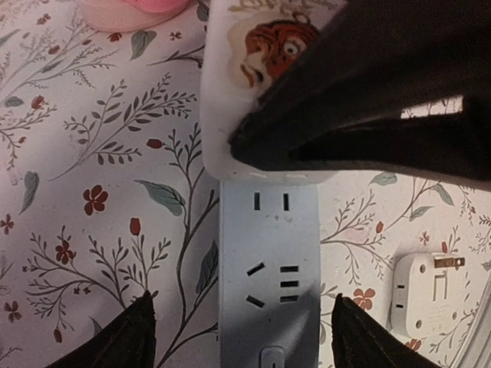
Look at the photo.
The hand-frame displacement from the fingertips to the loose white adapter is 115 mm to the right, 33 mm down and 21 mm forward.
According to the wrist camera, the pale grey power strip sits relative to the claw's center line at 11 mm up.
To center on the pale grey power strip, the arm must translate right.
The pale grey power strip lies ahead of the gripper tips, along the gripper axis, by 14 mm.
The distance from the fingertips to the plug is 82 mm.
